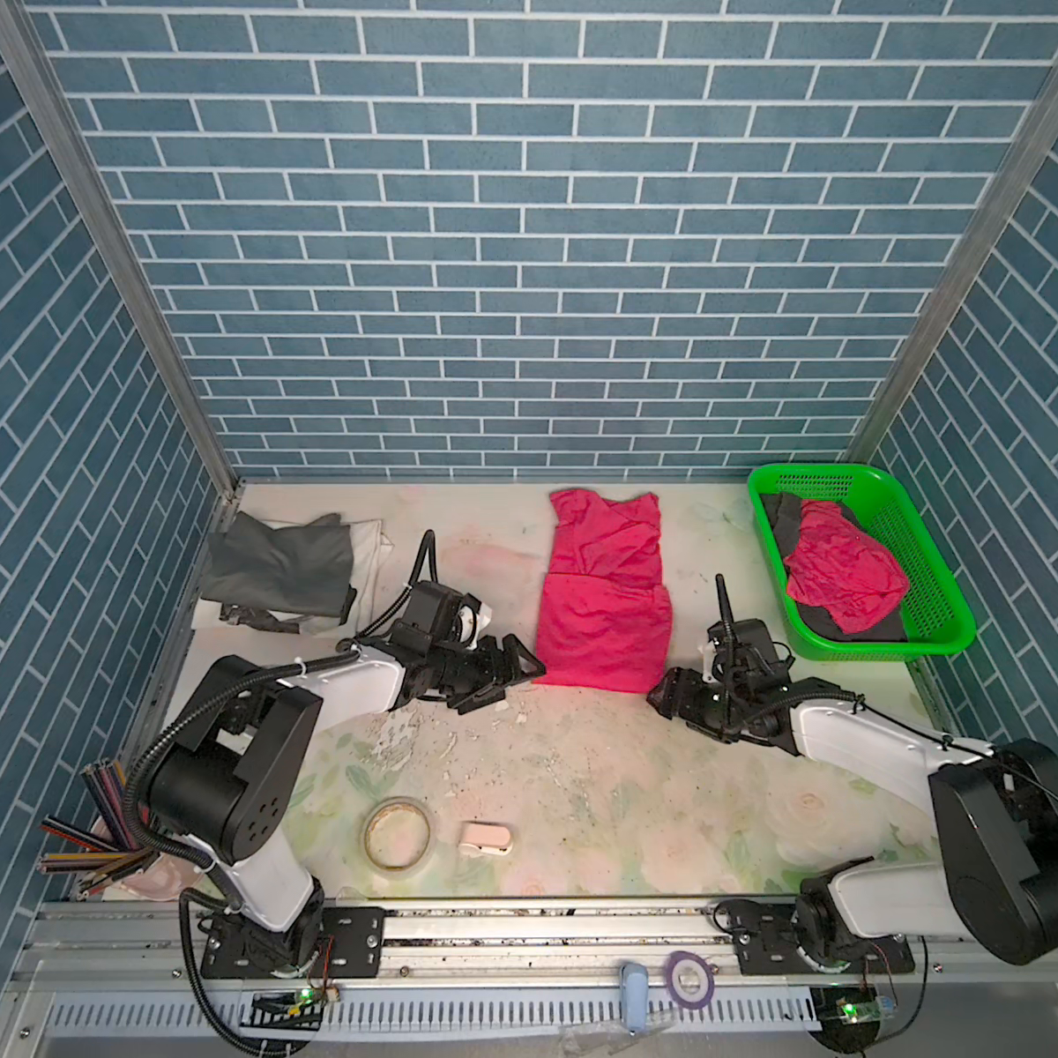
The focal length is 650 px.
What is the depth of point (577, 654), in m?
0.984
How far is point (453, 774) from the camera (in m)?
0.882
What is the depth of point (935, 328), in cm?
100.3
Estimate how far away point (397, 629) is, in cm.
76.3
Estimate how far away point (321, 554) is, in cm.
108.9
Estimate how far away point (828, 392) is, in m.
1.123
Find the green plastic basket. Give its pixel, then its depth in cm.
(942, 620), 97.5 cm
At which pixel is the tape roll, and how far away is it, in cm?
(397, 835), 83.4 cm
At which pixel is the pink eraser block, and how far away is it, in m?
(490, 837), 0.803 m
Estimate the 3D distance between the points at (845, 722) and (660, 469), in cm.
73.0
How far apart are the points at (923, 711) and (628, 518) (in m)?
0.533
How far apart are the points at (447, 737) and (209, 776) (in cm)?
47.0
